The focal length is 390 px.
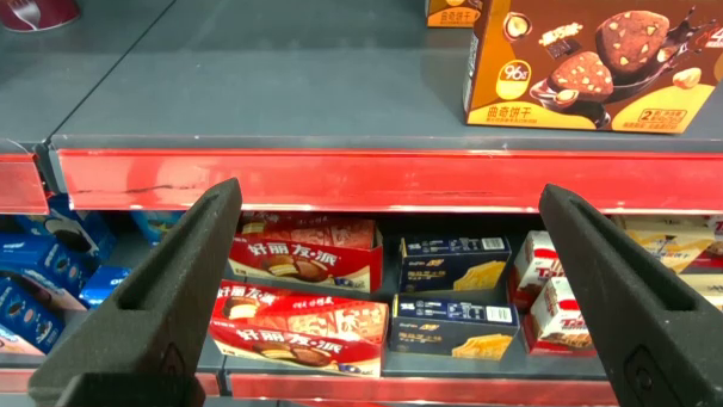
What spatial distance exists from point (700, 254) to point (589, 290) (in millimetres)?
635

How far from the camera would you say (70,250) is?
598 mm

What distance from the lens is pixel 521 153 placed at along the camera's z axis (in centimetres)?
24.3

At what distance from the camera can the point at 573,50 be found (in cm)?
21.6

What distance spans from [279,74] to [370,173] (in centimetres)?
12.5

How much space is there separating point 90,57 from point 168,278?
351 mm

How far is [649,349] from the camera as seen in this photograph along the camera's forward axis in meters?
0.074

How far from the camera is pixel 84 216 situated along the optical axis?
1.909 feet

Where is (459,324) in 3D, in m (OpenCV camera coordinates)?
(0.129, 0.158, 0.507)

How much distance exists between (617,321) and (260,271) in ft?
1.970

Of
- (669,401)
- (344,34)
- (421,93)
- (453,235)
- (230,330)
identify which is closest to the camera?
(669,401)

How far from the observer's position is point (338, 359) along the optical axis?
52.0cm

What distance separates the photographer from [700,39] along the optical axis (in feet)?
0.679

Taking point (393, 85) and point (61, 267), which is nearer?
point (393, 85)

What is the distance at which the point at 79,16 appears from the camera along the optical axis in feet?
1.307

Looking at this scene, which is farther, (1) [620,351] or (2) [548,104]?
(2) [548,104]

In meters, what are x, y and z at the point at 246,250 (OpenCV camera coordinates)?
(-0.176, 0.071, 0.600)

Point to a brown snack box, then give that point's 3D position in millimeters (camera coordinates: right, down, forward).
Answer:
[594, 56], at (132, -83, 217)

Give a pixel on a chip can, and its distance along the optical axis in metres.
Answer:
[35,8], 0.363 metres
